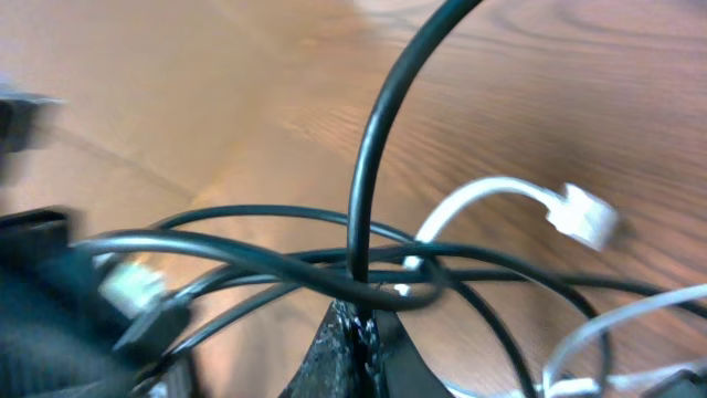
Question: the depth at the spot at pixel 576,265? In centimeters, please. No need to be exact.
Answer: 25 cm

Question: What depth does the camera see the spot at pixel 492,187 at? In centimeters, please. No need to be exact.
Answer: 32 cm

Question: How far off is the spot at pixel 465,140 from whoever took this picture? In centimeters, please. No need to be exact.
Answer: 37 cm

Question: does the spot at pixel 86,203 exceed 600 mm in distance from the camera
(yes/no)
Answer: yes

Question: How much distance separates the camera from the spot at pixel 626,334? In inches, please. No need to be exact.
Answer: 8 in

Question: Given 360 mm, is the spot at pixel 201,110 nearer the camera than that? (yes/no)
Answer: no

